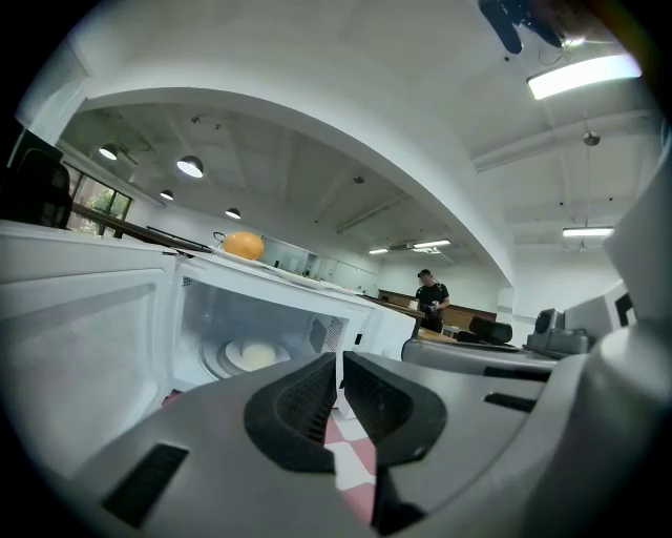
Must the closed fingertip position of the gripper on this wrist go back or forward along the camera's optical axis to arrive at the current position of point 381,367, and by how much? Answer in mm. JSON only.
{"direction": "back", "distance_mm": 27}

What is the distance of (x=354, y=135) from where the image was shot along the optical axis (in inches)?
41.04

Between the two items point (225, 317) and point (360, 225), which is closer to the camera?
point (225, 317)

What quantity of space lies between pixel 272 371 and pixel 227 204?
587.1cm

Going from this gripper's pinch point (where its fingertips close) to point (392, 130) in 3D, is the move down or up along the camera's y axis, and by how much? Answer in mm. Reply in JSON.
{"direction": "up", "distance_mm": 1438}

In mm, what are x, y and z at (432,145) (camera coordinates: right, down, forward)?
(1119, -1512, 1409)

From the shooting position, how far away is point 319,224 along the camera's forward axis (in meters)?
5.52

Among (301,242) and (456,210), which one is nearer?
(456,210)

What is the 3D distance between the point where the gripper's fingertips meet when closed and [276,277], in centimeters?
16.8

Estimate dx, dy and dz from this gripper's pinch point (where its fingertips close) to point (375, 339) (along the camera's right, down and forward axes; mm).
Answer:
(61, 68, 162)

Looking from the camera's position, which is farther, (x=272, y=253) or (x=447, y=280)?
(x=272, y=253)

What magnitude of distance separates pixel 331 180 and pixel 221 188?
376.5cm

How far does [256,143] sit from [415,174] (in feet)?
10.22

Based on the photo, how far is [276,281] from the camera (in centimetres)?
22.7

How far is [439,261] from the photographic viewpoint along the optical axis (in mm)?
4767

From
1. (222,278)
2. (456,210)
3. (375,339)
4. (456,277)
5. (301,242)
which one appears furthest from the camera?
(301,242)

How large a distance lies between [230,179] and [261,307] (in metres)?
5.12

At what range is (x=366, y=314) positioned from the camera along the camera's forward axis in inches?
11.69

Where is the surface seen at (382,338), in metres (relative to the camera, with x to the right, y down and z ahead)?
(0.084, 0.121, 0.275)

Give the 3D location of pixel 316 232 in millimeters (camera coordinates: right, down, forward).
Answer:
(-731, -1438, 5495)

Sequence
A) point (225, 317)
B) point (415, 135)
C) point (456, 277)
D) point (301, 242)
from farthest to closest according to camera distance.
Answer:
1. point (301, 242)
2. point (456, 277)
3. point (415, 135)
4. point (225, 317)

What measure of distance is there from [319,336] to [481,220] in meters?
2.88

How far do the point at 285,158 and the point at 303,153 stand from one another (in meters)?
0.49

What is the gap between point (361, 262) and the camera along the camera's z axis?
19.642 ft

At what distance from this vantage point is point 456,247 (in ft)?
12.70

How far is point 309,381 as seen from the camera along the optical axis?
74 mm

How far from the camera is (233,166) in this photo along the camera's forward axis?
3137 mm
